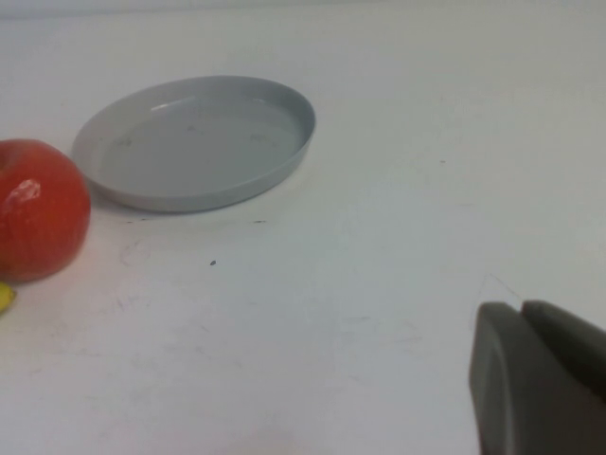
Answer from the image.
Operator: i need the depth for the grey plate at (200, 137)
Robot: Approximately 45.8 cm
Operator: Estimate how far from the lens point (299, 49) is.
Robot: Approximately 60.6 cm
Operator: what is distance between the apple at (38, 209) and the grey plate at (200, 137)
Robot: Approximately 17.1 cm
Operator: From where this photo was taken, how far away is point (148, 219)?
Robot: Approximately 38.3 cm
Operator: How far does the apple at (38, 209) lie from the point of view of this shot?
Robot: Approximately 31.2 cm
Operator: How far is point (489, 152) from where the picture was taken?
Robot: Approximately 42.5 cm
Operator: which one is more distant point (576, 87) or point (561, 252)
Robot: Point (576, 87)
